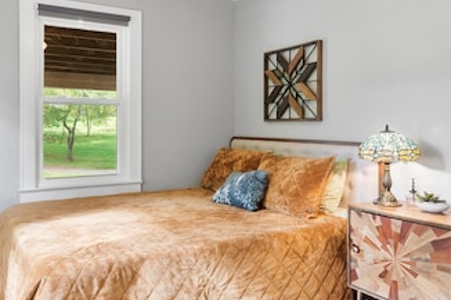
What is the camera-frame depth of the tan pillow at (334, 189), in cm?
278.5
